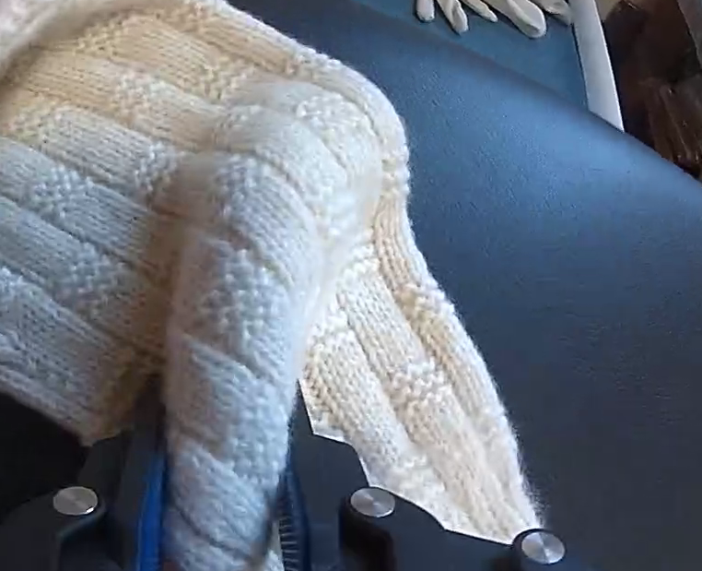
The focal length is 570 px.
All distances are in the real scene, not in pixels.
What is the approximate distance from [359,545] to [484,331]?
0.291 ft

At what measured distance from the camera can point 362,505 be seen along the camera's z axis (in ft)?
0.250

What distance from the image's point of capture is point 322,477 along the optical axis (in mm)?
85

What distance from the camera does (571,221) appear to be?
179mm

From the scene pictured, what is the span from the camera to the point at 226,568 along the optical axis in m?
0.084

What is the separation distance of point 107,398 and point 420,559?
0.232 feet

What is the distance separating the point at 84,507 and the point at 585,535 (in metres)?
0.135

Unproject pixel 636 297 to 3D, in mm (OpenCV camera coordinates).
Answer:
(100, 6, 180)

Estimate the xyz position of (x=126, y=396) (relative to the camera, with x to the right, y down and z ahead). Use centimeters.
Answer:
(-4.4, 2.3, 10.6)

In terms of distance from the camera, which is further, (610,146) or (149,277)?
(610,146)

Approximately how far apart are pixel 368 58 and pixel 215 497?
5.59 inches

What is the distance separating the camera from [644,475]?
0.156 metres

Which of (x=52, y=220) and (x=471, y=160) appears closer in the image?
(x=52, y=220)

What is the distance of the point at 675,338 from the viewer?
181 millimetres

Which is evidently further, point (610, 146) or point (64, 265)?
point (610, 146)

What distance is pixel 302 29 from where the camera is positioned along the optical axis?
17.0cm

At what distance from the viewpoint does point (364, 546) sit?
0.238 feet
